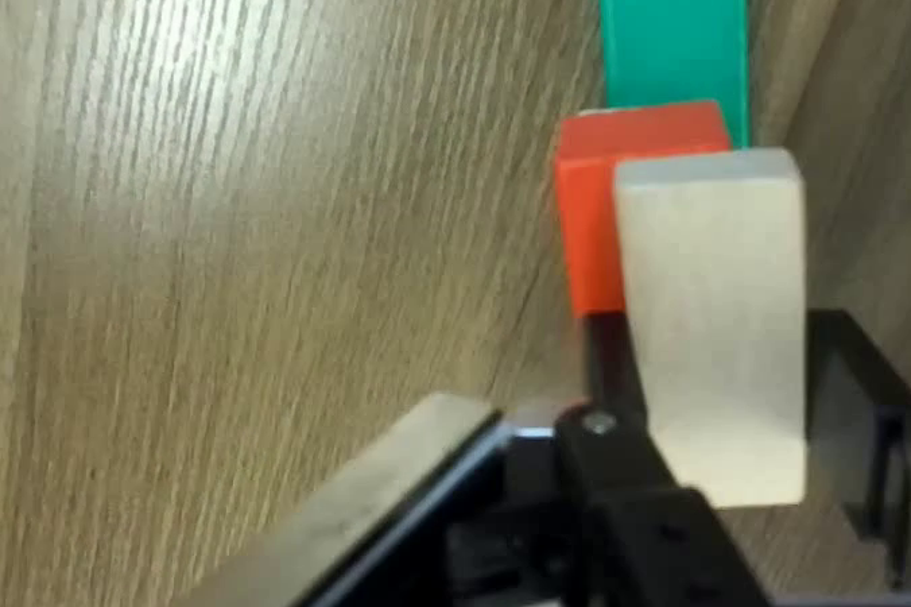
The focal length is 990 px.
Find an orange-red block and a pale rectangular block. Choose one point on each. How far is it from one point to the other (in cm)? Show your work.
Orange-red block: pixel (652, 131), depth ≈ 17.9 cm
Pale rectangular block: pixel (713, 205), depth ≈ 15.7 cm
Gap across the image ≈ 1.7 cm
Depth gap = 17.9 - 15.7 = 2.2 cm
Total distance = √(gap across the image² + depth gap²) = √(1.7² + 2.2²) = 2.8 cm
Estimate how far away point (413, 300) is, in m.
0.27
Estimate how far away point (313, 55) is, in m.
0.24
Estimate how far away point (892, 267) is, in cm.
25.7
